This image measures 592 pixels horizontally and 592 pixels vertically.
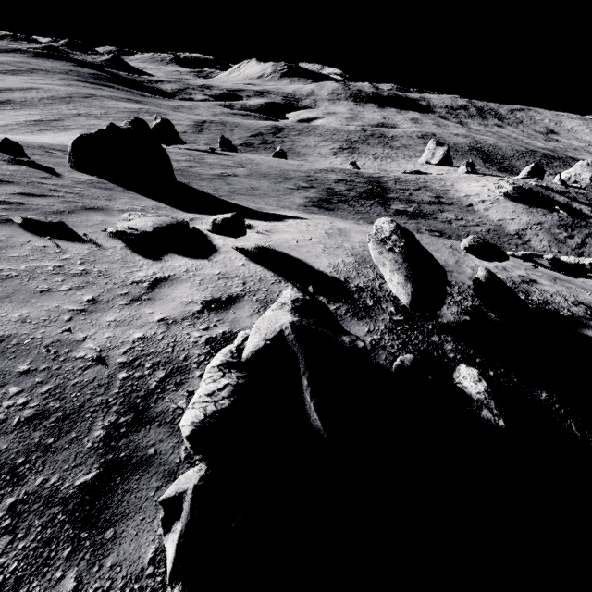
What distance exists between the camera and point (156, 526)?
5.97ft

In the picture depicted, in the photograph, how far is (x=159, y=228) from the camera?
549 cm

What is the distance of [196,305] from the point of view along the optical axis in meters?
3.79

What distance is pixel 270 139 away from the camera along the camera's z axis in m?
66.9

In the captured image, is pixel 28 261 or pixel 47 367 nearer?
pixel 47 367

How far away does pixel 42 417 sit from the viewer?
224 centimetres

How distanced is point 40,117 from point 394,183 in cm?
7270

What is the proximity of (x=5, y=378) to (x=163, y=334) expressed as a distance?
1.25m

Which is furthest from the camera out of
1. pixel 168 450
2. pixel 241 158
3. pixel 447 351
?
pixel 241 158

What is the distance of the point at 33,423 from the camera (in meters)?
2.20

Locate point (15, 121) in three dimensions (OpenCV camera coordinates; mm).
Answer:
(-52549, -32638, 55406)

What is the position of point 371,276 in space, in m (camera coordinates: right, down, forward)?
(1.46, -0.38, 5.72)

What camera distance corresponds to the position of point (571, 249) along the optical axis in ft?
65.0

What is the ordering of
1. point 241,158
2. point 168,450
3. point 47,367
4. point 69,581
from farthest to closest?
point 241,158, point 47,367, point 168,450, point 69,581

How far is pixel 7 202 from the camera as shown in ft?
18.8

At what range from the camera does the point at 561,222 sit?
75.0ft

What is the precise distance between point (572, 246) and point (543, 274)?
16.9m

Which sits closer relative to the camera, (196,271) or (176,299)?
(176,299)

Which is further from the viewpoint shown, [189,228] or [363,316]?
[189,228]

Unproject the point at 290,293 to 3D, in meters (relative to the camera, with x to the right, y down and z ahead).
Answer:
(-0.05, -0.02, 2.99)

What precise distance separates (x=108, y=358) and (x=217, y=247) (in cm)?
352

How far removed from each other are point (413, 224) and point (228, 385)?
16017 mm

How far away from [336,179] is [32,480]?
23.1 meters
